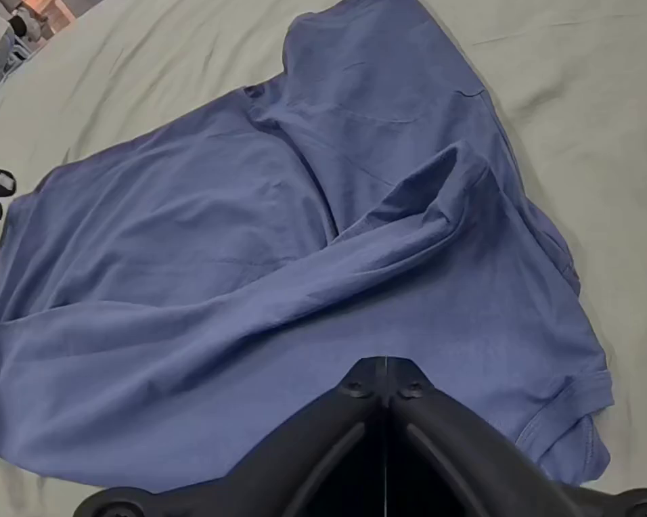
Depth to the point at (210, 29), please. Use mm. around 350 millimetres
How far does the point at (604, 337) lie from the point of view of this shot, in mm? around 129 millimetres
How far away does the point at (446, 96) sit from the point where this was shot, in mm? around 206 millimetres
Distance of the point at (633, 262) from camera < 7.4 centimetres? nope
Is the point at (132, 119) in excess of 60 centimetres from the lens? nope
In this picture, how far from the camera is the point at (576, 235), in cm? around 15.0 centimetres
